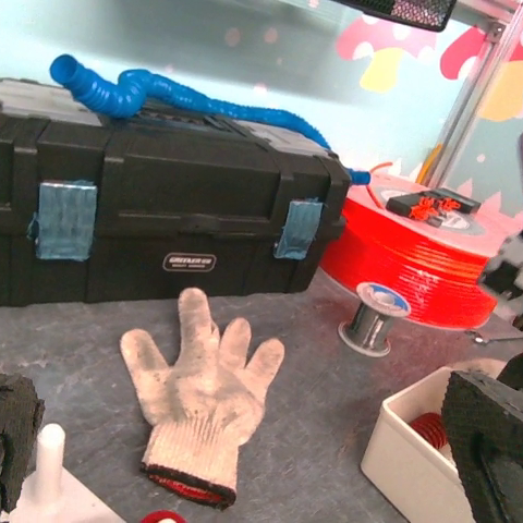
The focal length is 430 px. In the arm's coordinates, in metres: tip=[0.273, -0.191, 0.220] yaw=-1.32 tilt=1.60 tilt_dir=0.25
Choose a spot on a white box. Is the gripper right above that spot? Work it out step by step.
White box: pixel (416, 476)
Spot straight below the gripper: below the picture
Offset right in the picture ≈ 0.164 m
Offset up in the picture ≈ 0.144 m
Picture right, in the arm's axes = (cos(yaw), sin(yaw)) = (cos(-1.32), sin(-1.32)) = (0.248, -0.969)
Picture up, in the arm's axes = (-sin(yaw), cos(yaw)) = (0.969, 0.248)
Move = offset right * picture right + offset up * picture up = 0.164 * (0.248, -0.969) + 0.144 * (0.969, 0.248) = (0.180, -0.123) m
New position = tip + move = (0.273, -0.191) + (0.180, -0.123) = (0.453, -0.314) m
Length of the move = sqrt(0.180^2 + (-0.123)^2) = 0.218 m
Lined up (within 0.02 m)? 0.218 >= 0.02, so no
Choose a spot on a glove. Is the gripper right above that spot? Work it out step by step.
Glove: pixel (204, 403)
Spot straight below the gripper: below the picture
Offset right in the picture ≈ 0.005 m
Offset up in the picture ≈ 0.188 m
Picture right, in the arm's axes = (cos(yaw), sin(yaw)) = (cos(-1.32), sin(-1.32)) = (0.248, -0.969)
Picture up, in the arm's axes = (-sin(yaw), cos(yaw)) = (0.969, 0.248)
Move = offset right * picture right + offset up * picture up = 0.005 * (0.248, -0.969) + 0.188 * (0.969, 0.248) = (0.183, 0.042) m
New position = tip + move = (0.273, -0.191) + (0.183, 0.042) = (0.456, -0.149) m
Length of the move = sqrt(0.183^2 + 0.042^2) = 0.188 m
Lined up (within 0.02 m)? 0.188 >= 0.02, so no
